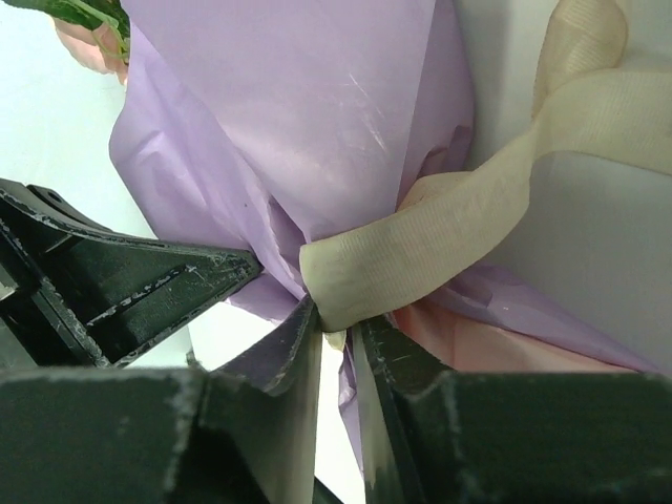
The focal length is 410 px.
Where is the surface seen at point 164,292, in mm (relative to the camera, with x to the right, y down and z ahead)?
(-83, 18, 192)

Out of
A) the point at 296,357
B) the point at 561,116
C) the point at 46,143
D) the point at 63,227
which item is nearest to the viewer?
the point at 296,357

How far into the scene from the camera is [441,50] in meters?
0.148

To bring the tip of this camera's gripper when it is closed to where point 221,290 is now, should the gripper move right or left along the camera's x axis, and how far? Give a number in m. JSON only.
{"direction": "left", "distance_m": 0.058}

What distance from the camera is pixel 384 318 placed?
113 mm

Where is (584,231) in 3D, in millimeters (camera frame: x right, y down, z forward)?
(76, -7, 129)

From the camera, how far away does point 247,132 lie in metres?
0.133

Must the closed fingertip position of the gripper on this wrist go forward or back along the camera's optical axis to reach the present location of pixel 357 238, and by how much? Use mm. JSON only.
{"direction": "back", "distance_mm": 23}

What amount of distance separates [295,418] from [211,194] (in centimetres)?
15.6

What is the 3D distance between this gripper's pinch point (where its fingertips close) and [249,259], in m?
0.071

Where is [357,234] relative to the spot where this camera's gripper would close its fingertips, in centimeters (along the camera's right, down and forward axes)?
(0.6, -2.3, -2.4)

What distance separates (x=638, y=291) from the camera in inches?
4.72

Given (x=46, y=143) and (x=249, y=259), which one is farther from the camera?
(x=46, y=143)

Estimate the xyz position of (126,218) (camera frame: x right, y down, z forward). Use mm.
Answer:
(-306, -49, 584)

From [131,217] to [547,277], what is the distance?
22.88 inches

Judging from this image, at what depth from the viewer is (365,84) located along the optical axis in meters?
0.135

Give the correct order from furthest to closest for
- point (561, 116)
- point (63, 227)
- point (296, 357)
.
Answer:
point (63, 227)
point (561, 116)
point (296, 357)

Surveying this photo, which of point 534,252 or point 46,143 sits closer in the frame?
point 534,252

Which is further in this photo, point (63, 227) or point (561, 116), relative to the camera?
point (63, 227)

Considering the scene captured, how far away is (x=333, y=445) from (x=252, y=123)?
250 mm

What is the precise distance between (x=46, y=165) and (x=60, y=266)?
1.462 ft

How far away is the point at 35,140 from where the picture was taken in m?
0.520

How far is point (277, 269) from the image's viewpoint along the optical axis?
0.194 metres

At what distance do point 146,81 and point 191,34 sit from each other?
8.2 centimetres

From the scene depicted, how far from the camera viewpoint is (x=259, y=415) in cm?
4.5

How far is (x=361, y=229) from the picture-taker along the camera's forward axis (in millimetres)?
126

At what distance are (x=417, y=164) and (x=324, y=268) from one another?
53 mm
